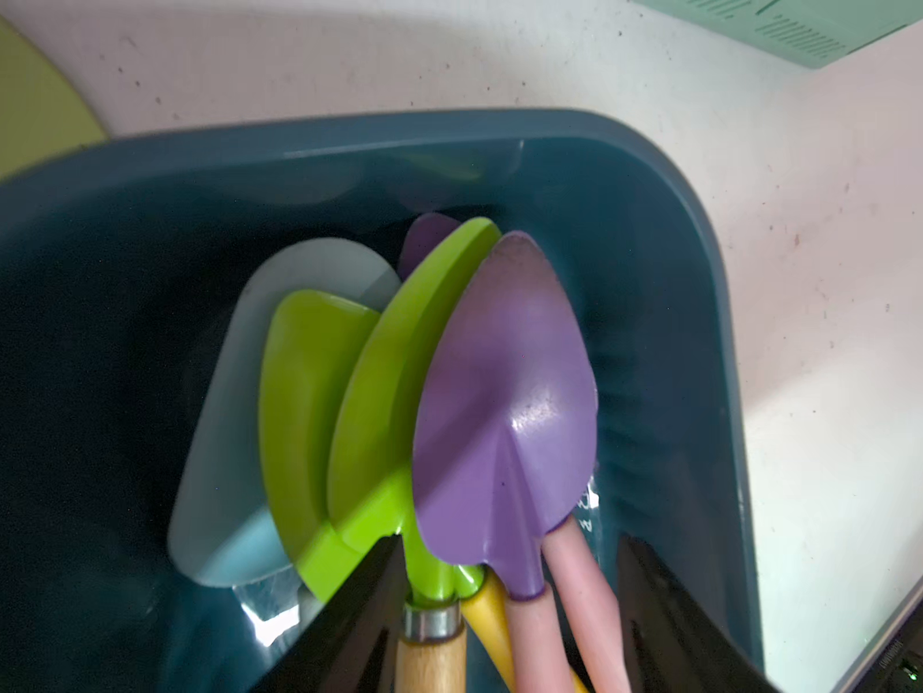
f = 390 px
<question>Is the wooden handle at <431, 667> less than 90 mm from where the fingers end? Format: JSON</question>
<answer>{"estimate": true}</answer>
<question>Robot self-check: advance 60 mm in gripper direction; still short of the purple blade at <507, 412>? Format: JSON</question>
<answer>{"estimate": false}</answer>
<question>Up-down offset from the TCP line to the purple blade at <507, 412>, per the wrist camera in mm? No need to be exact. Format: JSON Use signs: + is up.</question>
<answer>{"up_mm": 14}</answer>
